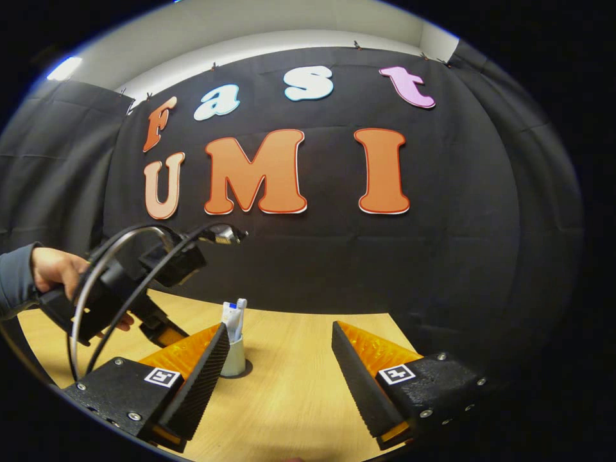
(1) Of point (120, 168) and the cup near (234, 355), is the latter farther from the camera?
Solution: No.
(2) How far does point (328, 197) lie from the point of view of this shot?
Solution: Around 0.57 meters.
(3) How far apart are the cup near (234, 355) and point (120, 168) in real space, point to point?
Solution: Around 1.21 meters.
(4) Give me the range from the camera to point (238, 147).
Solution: Around 0.60 meters.
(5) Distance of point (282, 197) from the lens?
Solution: Around 0.59 meters.
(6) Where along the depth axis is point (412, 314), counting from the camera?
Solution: Around 0.54 meters.
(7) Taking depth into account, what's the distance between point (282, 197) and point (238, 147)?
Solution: Around 0.25 meters.
